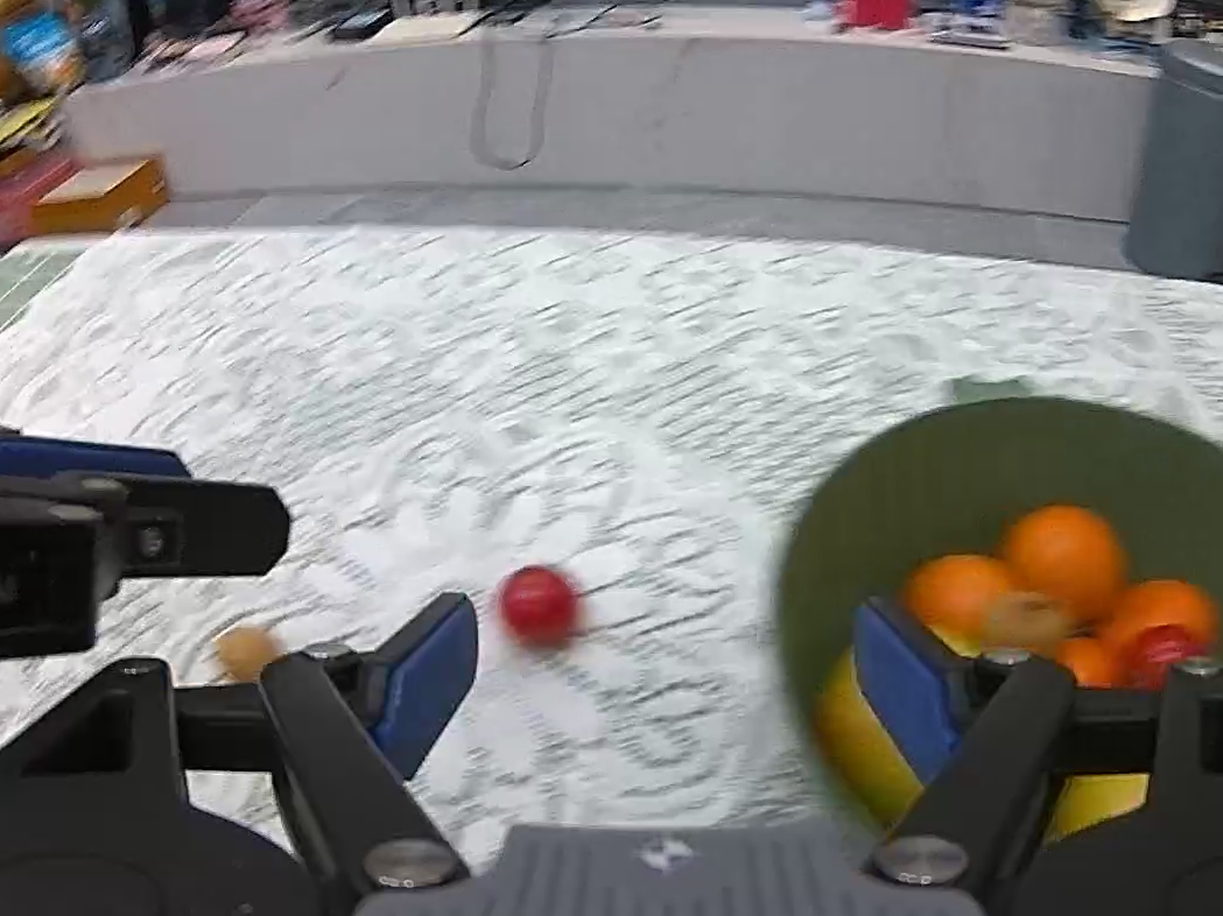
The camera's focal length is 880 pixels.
Q1. Which direction, right or left, gets the green bowl seen at 937,484 over to the red fruit seen at 536,599?
A1. left

Q2. Quick check: is the red fruit seen at 536,599 narrow enough for fingers that open to 0.6 inches? Return a boolean.
A2. False

